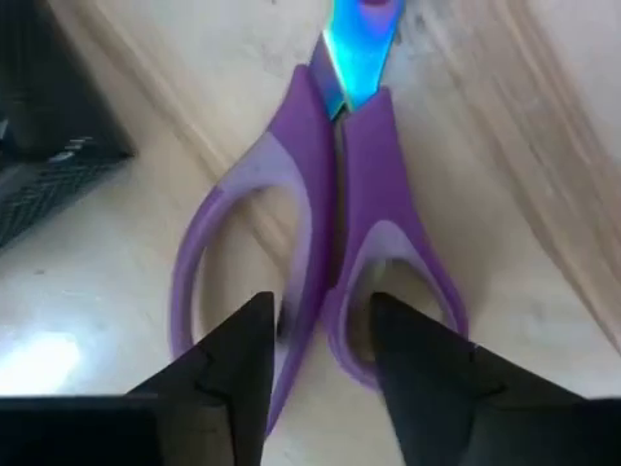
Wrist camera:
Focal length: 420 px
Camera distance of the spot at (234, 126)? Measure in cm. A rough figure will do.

Around 11 cm

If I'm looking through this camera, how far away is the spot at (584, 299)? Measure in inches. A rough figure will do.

Around 4 in

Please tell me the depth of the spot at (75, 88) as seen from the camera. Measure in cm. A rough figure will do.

Around 10 cm

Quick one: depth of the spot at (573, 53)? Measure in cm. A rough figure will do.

Around 9 cm

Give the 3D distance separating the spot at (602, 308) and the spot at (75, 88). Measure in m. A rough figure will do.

Around 0.14 m

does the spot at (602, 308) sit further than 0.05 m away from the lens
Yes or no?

Yes

